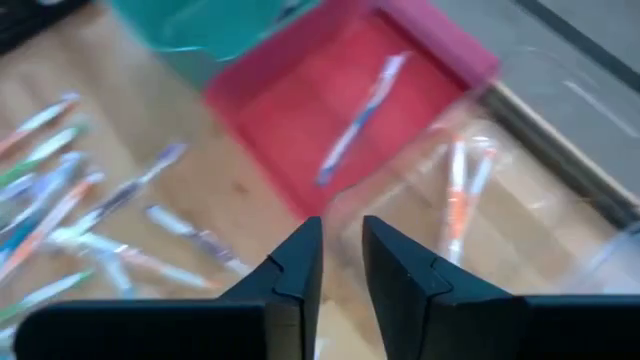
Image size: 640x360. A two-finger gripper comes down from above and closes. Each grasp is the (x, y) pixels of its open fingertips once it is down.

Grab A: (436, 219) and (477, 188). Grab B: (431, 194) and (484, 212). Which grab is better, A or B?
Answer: B

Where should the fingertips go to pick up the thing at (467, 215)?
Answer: [[437, 174], [486, 195]]

